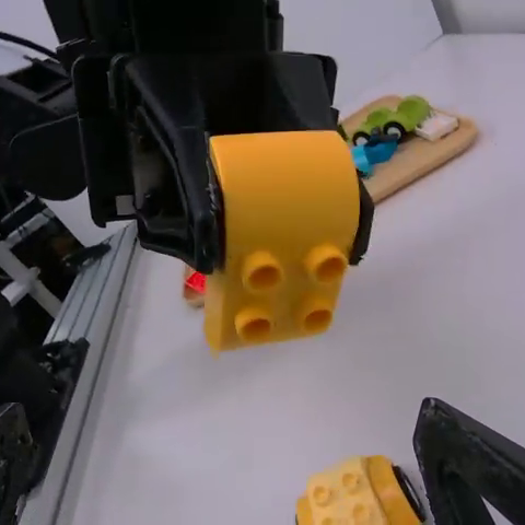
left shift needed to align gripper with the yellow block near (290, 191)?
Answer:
no
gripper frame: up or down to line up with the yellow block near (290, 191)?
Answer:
up
